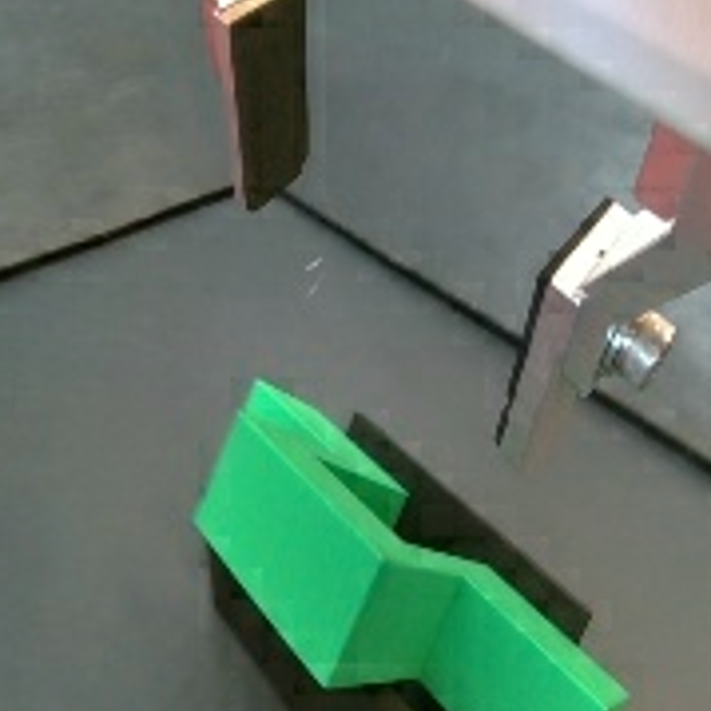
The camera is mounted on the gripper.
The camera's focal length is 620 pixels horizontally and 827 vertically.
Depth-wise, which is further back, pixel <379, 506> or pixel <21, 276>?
pixel <21, 276>
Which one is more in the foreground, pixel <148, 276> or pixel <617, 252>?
pixel <617, 252>
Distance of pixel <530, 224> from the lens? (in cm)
41.6
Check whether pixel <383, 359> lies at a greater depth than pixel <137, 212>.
nope
